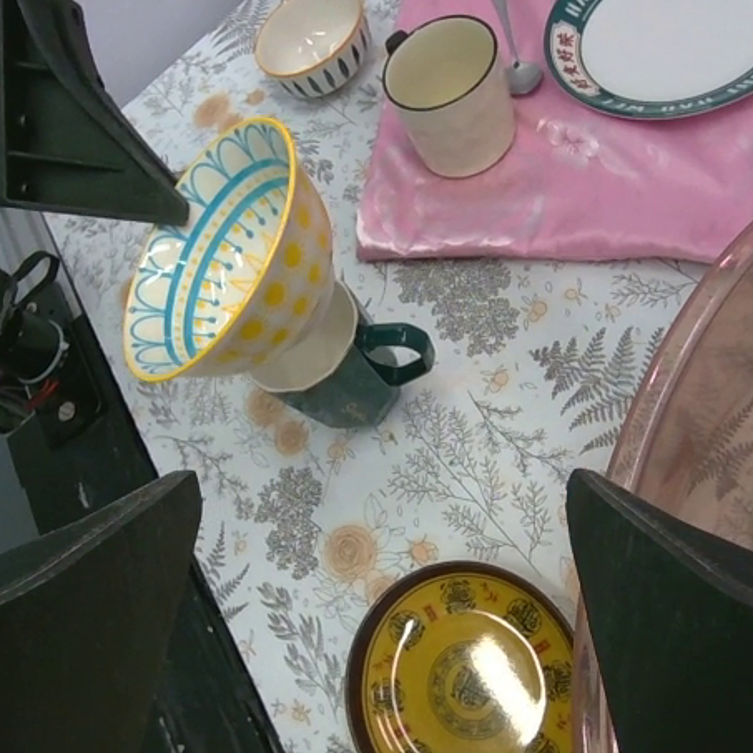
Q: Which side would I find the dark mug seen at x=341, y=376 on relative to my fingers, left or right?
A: left
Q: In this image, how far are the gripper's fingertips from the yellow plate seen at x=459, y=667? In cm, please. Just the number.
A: 29.3
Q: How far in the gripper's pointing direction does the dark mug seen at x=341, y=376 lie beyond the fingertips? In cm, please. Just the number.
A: 18.5
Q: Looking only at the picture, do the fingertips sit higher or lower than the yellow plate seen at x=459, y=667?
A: higher
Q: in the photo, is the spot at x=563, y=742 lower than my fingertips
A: yes
